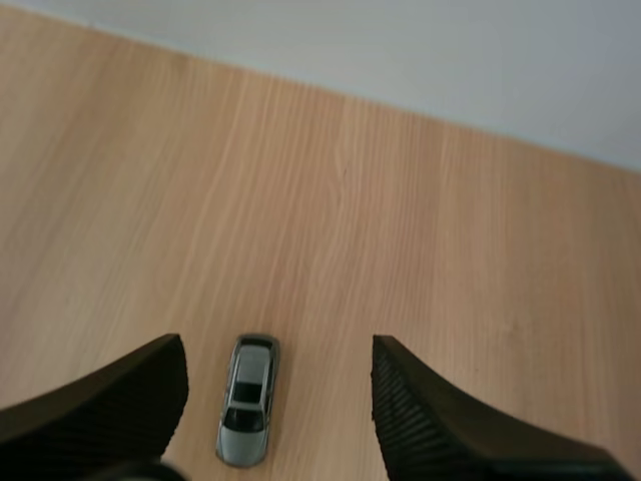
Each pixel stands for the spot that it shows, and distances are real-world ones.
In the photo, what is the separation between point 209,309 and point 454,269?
6.61 inches

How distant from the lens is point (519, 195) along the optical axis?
31.0 centimetres

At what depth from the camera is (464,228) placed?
0.949 ft

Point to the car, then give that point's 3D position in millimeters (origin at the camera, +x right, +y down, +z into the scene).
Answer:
(247, 400), at (-39, 81, 200)

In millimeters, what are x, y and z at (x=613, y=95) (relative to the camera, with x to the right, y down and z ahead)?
(209, -107, 277)

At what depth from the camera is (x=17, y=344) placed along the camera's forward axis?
0.212 meters

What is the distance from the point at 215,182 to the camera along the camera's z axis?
0.268 meters

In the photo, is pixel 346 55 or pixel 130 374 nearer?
pixel 130 374

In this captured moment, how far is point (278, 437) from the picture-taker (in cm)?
21.7

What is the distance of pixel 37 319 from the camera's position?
218mm

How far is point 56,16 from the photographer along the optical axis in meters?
0.295

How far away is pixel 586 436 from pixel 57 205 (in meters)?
0.369

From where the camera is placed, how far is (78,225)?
0.792 ft

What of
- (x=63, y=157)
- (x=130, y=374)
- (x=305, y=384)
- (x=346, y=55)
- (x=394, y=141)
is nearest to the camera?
(x=130, y=374)

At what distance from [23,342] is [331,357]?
173 mm

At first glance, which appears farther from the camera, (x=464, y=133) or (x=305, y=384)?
(x=464, y=133)

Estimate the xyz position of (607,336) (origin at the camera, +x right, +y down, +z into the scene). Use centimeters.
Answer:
(20.5, 6.6, 27.7)

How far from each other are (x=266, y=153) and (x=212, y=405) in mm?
172
